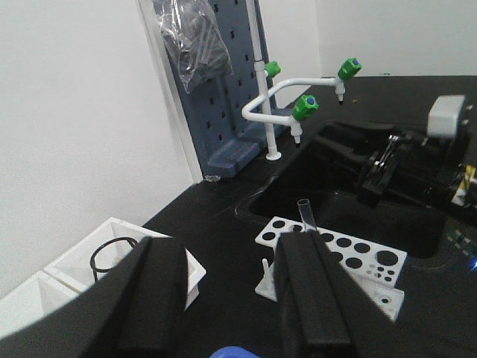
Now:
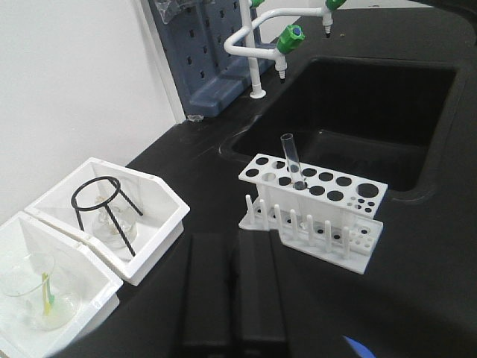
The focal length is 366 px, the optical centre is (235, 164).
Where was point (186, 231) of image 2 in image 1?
[202, 295]
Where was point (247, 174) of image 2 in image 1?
[263, 237]
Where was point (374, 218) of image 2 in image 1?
[394, 286]
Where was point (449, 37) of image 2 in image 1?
hidden
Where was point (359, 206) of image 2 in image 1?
[379, 275]
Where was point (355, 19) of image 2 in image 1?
[366, 86]
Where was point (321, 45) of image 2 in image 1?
[335, 111]
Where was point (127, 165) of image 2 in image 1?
[144, 225]
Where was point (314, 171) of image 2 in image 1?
[332, 236]
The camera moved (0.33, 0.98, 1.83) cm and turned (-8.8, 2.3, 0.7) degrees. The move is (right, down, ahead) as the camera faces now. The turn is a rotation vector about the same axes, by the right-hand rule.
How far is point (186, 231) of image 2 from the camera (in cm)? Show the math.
In image 1: (202, 295)
Lens distortion: small
Without the rotation = (202, 295) rotated by (8.8, -2.3, -0.7) degrees = (190, 235)
Parallax in x = 190 - 186 = 4 px, too small to triangulate
Estimated depth ≈ 67.6 cm
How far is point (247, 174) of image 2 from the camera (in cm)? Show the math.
In image 1: (263, 237)
Lens distortion: small
Without the rotation = (263, 237) rotated by (8.8, -2.3, -0.7) degrees = (248, 179)
Parallax in y = 179 - 174 = 5 px, too small to triangulate
Estimated depth ≈ 62.6 cm
